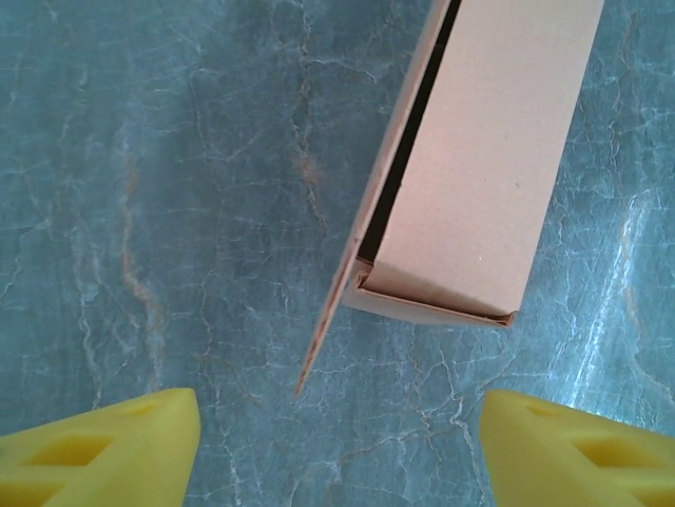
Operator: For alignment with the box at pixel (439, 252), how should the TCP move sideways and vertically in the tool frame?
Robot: 26 millimetres to the right, then 26 millimetres up.
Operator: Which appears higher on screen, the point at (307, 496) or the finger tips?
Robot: The finger tips.
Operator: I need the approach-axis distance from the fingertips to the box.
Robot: 26 millimetres.
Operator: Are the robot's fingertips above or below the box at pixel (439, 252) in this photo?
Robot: Below.
